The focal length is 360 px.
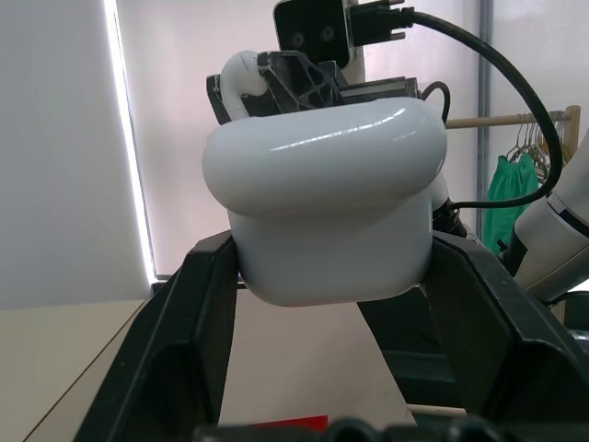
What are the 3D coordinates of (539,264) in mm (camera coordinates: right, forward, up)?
(208, 308, -36)

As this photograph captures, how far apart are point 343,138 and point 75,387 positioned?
0.509 meters

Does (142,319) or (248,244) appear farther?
(248,244)

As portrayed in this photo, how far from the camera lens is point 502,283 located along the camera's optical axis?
0.219 feet

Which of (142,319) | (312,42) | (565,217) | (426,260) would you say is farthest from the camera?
(565,217)

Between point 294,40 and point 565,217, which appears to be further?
point 565,217

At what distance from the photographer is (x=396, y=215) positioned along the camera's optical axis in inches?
3.29

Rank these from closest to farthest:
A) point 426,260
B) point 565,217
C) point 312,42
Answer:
point 426,260, point 312,42, point 565,217

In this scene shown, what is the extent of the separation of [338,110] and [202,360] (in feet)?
0.181

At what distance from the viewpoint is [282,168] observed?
73mm

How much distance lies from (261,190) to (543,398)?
63 millimetres

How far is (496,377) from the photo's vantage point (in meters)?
0.063

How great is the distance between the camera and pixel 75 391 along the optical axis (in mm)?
426

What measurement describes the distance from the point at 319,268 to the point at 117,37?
1.243 meters

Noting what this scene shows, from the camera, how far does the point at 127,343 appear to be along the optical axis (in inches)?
2.41

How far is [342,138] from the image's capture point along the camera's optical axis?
71 millimetres

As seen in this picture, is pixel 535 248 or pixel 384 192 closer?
pixel 384 192

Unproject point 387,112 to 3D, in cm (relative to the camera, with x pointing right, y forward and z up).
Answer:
(1.8, 7.2, 2.2)

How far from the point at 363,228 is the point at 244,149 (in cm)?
3.3

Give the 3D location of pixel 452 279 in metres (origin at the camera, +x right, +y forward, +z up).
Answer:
(0.034, 0.080, -0.012)

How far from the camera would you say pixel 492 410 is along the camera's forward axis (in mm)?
65

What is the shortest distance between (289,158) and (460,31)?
17.3 cm

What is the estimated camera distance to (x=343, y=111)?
0.244 ft
